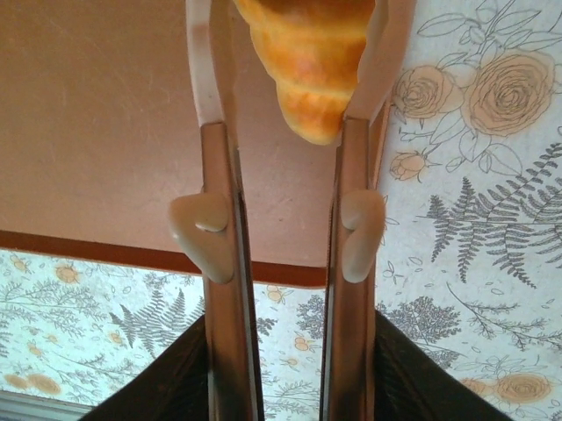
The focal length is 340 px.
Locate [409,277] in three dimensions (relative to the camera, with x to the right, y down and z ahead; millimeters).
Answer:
(86, 43, 231)

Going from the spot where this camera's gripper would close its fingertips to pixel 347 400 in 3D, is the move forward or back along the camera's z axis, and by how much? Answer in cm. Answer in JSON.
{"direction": "back", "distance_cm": 2.0}

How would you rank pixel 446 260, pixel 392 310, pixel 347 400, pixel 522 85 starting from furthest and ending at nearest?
pixel 392 310 → pixel 446 260 → pixel 522 85 → pixel 347 400

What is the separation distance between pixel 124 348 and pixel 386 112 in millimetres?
322

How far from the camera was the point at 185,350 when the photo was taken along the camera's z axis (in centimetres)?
7.0

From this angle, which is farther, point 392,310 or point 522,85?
point 392,310

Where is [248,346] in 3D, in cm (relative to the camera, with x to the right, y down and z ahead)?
(-0.8, 3.1, 8.0)

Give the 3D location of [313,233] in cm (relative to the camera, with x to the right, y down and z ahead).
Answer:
(2.0, 1.3, 22.1)

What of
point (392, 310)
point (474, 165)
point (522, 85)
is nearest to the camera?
point (522, 85)

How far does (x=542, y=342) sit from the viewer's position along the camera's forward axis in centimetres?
24.2

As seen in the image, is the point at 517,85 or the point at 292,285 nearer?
the point at 517,85

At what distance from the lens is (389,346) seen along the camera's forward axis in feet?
0.233

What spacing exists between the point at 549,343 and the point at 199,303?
26.2 cm

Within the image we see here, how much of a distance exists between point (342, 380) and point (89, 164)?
0.701 feet

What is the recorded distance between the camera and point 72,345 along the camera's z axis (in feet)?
1.138

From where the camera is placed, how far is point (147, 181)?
0.221 meters

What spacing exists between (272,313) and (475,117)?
0.194m

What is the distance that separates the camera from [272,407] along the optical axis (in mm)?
344

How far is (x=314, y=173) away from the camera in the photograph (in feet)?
0.651

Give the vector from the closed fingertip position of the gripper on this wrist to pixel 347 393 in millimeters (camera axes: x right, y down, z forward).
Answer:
(13, 8, -20)

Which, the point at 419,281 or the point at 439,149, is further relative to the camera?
the point at 419,281

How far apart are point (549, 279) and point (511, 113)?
0.116 m

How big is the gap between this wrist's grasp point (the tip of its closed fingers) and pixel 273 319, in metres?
0.188

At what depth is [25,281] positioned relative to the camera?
1.001 ft

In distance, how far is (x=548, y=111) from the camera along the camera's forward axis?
0.166 meters

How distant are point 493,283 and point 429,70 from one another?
14.6 cm

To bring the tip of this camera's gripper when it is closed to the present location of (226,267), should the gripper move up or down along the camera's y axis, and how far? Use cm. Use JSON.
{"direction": "up", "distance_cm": 1.9}
